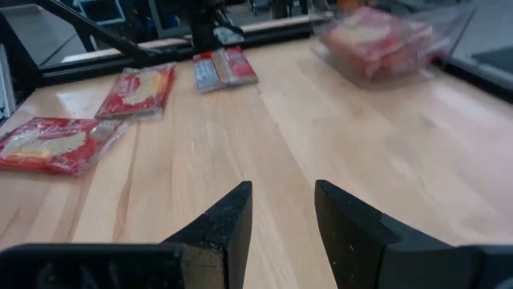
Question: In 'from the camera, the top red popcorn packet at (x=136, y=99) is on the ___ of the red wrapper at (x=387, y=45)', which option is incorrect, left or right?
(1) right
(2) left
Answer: 1

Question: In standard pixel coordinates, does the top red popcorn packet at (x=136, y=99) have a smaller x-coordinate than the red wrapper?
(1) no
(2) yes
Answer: 2

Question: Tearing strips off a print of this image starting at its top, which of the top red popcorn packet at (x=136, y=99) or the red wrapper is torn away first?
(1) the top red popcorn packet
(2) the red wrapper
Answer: 2

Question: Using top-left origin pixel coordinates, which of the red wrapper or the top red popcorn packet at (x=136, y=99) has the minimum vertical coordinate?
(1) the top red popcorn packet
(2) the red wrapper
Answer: 2

